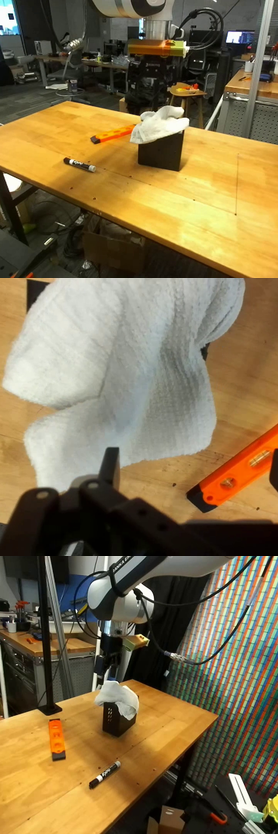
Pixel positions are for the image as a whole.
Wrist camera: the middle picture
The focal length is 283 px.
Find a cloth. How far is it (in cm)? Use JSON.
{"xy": [142, 374], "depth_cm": 17.4}
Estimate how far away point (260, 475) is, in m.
0.394
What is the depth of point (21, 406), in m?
0.363
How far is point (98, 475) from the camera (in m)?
0.126
